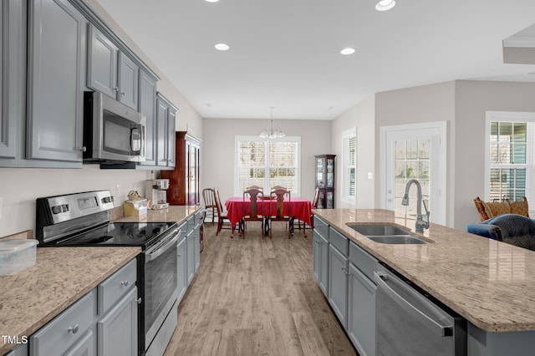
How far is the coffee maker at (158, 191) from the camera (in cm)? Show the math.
Endpoints: (152, 179), (152, 208)
Real size ≈ 34.9 cm
Size in pixels = 208 - 179 = 29 px
Focal length ≈ 300 px
Distance from the camera = focal length * real size / size in pixels = 300 * 34.9 / 29 = 361.0 cm
